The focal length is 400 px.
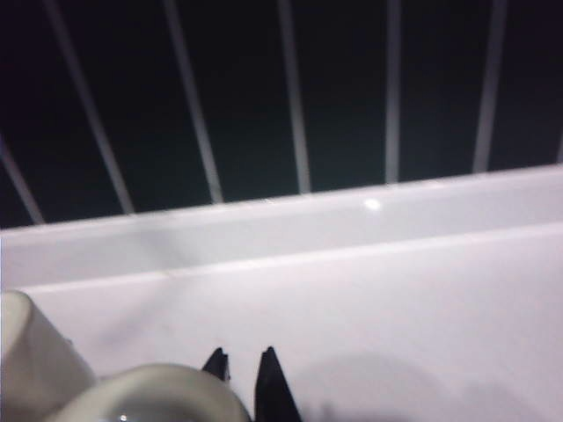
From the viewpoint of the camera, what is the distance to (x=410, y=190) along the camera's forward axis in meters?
0.357

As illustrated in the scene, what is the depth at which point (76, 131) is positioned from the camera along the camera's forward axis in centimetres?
31.1

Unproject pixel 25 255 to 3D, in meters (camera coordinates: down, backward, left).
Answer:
(0.040, -0.354, 0.229)

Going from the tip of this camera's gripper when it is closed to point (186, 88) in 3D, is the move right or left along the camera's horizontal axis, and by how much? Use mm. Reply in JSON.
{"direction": "left", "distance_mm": 67}

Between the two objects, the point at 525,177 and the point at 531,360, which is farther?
the point at 525,177

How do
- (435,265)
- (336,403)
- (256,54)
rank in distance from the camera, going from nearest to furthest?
(336,403)
(256,54)
(435,265)

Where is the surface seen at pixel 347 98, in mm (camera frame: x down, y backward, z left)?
(-89, -318, -48)

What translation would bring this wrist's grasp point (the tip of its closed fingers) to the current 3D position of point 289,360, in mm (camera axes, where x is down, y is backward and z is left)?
(69, -185, -11)

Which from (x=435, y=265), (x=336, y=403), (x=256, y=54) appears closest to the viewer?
(x=336, y=403)

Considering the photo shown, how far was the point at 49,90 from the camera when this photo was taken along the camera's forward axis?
0.293 meters

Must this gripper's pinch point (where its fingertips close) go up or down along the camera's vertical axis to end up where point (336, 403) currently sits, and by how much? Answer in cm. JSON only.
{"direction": "down", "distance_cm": 8.4}

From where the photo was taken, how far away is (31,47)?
0.918 ft

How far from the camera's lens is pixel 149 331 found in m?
0.316

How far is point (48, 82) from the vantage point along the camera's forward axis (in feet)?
0.952

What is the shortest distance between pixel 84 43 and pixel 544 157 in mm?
387

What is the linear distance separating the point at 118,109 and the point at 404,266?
26.8cm

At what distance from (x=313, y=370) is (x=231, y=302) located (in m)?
0.095

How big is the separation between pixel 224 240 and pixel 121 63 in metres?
0.163

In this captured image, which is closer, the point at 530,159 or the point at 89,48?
the point at 89,48

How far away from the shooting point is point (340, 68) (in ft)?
1.002

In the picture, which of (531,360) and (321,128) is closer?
(531,360)

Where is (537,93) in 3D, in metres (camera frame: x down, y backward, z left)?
(-0.095, -0.330, -0.206)

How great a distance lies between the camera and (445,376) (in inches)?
10.24

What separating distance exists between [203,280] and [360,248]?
147 millimetres

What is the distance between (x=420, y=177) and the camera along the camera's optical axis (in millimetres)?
359

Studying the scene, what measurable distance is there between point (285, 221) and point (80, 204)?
0.580ft

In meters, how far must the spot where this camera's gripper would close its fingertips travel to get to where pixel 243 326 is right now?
0.224
